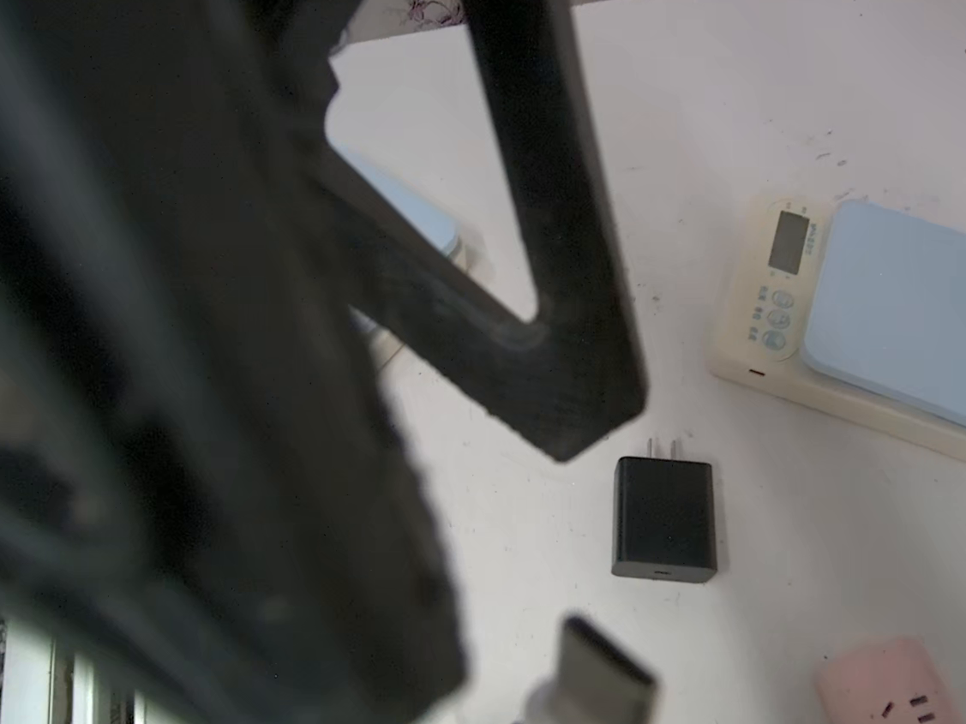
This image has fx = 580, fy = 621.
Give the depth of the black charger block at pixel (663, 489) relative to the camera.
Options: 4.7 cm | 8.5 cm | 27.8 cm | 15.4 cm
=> 27.8 cm
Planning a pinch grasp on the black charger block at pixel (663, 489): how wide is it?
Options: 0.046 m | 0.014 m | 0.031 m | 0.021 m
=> 0.046 m
